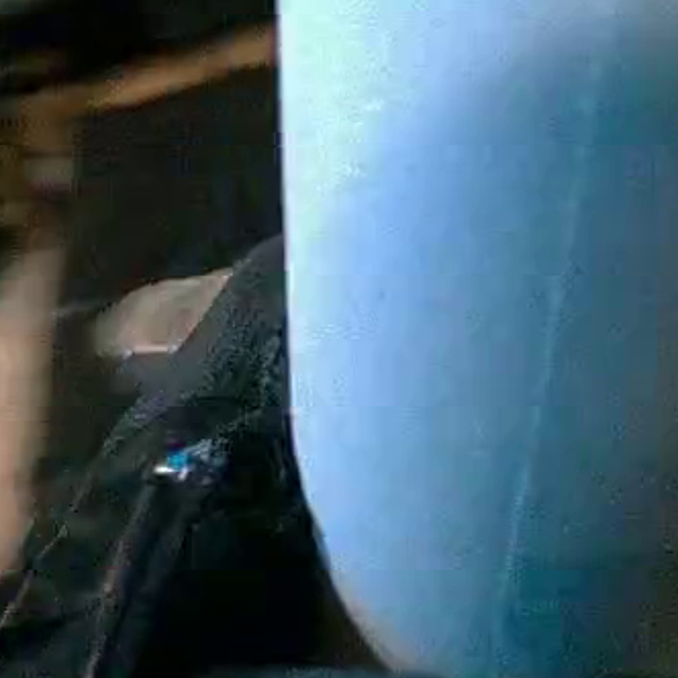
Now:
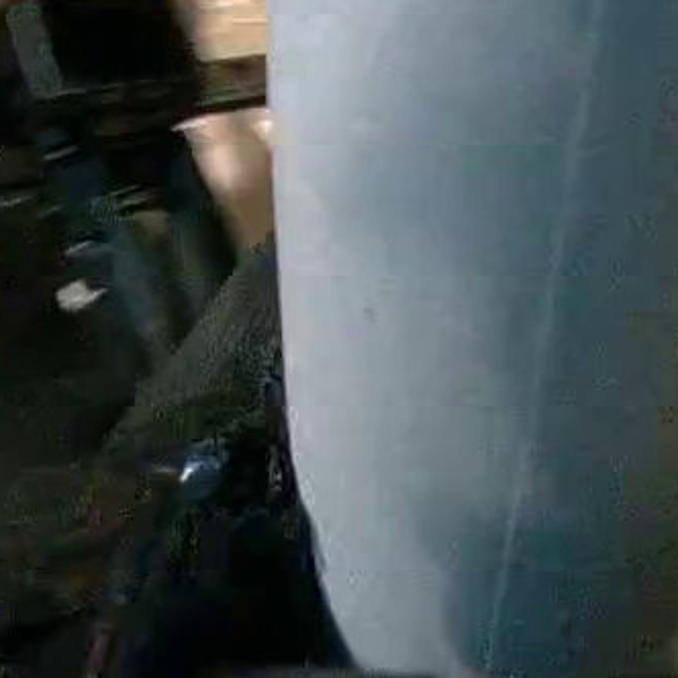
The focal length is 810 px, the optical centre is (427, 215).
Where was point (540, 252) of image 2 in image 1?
moved
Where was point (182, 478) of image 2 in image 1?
on the gripper
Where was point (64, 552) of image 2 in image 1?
on the gripper
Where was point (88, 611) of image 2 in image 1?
on the gripper
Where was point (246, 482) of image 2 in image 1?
on the gripper
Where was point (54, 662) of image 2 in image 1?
on the gripper
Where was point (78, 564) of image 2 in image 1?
on the gripper
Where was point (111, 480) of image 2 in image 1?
on the gripper
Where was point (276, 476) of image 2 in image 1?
on the gripper
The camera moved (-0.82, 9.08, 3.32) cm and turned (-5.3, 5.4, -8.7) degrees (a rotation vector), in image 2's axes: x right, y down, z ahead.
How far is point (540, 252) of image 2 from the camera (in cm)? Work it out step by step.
In image 1: it moved, so can't triangulate
Depth by eye ≈ 5.1 cm
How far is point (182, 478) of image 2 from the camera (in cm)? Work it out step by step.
In image 1: it moves with the camera, so can't triangulate
Depth by eye ≈ 6.6 cm
